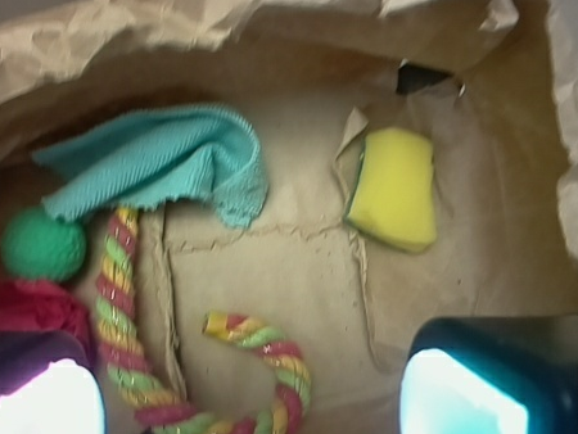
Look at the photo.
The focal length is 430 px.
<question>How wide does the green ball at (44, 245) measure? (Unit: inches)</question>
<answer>Maybe 1.6 in.</answer>
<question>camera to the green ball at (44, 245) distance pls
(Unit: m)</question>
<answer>Roughly 0.200 m.</answer>
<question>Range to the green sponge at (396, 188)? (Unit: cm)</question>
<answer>Looks like 21.1 cm.</answer>
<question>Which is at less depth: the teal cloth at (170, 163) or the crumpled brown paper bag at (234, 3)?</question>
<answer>The crumpled brown paper bag sits closer.</answer>
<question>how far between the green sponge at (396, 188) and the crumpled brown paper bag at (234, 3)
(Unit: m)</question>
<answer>About 0.122 m, straight-line.</answer>
